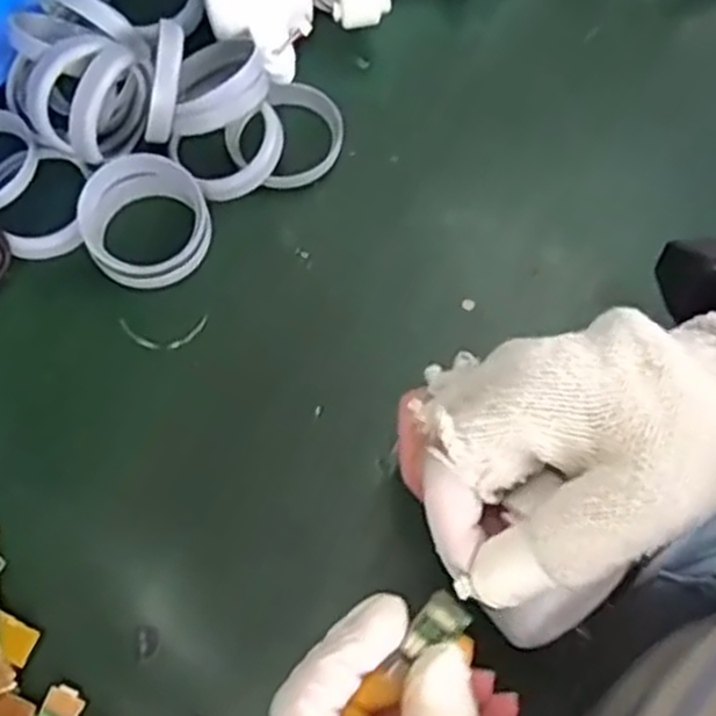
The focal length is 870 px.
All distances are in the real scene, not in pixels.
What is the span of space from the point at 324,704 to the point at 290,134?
29.4 cm

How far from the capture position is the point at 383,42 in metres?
0.481

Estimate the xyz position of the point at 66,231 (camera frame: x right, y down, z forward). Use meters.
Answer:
(-0.141, -0.061, 0.421)

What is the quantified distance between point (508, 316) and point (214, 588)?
0.184 meters

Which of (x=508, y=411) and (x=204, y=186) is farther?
(x=204, y=186)

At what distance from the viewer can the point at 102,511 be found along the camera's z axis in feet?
1.237

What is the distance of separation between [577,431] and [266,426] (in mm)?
164

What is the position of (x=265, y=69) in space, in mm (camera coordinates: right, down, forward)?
(-47, -147, 443)

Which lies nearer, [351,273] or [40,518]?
[40,518]

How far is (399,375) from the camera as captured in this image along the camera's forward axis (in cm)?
40.3

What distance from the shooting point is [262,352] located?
410 millimetres

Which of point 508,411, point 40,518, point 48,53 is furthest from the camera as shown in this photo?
point 48,53

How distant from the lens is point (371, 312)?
0.418m

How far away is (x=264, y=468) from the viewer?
1.268ft

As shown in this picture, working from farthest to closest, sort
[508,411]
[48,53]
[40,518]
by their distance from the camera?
[48,53] > [40,518] > [508,411]

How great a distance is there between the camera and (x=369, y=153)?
1.487 ft

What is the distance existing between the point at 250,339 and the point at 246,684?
15.5 cm

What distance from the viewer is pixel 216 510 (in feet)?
1.240

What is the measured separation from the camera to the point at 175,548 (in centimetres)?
37.0

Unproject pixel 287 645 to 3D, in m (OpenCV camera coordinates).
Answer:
(-0.029, 0.117, 0.350)

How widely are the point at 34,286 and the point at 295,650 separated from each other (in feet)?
0.711
